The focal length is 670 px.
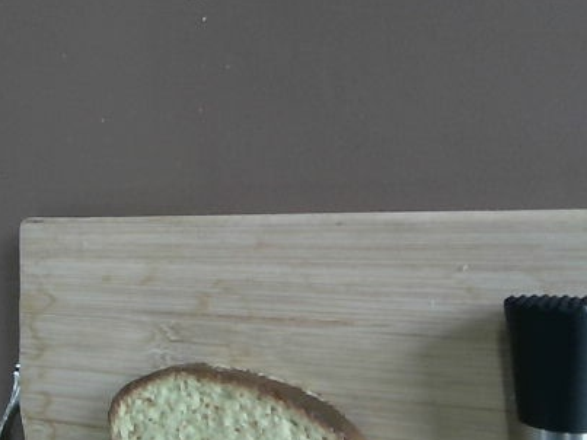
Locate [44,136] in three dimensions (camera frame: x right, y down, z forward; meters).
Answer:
(-0.115, -0.039, 0.307)

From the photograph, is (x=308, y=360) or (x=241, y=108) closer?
(x=308, y=360)

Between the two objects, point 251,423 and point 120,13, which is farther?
point 120,13

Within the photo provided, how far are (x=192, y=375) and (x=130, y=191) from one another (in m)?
0.09

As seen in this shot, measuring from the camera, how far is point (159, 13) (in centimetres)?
28.9

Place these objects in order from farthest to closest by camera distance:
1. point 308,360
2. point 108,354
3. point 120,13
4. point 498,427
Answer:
point 120,13 → point 108,354 → point 308,360 → point 498,427

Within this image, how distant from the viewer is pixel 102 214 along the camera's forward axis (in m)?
0.29

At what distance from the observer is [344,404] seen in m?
0.24

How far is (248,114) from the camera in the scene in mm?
273

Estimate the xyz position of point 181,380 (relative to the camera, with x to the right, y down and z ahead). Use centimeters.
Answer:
(-4.0, 5.7, 23.9)

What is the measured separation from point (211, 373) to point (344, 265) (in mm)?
60

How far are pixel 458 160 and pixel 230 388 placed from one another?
0.374ft

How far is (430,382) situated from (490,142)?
0.284ft

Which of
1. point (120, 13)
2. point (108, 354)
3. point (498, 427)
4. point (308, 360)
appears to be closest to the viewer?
point (498, 427)

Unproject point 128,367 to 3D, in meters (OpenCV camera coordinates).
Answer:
(-0.066, 0.059, 0.267)

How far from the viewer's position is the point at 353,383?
0.24 m

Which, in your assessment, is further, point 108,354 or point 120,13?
point 120,13

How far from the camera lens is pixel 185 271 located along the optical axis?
0.854 ft

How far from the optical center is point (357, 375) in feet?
0.78

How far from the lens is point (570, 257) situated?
0.706 feet

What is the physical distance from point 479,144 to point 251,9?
107 mm

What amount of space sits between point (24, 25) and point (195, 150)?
11.2cm

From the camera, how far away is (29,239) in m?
0.29
